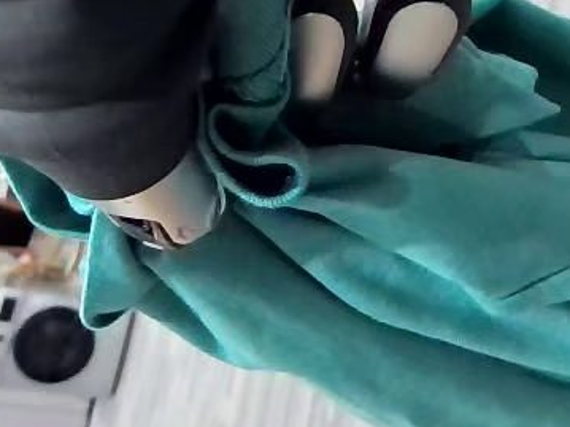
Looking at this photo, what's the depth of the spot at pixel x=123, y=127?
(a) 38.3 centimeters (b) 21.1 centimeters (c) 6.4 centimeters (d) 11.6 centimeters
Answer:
c
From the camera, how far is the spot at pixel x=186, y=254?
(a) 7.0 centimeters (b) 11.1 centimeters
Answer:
b
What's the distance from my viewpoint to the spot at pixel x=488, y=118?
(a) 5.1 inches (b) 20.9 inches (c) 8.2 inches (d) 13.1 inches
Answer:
a
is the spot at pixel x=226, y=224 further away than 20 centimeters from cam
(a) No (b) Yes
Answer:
a
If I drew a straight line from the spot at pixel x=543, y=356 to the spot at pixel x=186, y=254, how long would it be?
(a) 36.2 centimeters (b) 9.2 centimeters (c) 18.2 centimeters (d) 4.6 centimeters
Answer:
b
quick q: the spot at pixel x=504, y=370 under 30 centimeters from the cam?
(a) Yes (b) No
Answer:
a
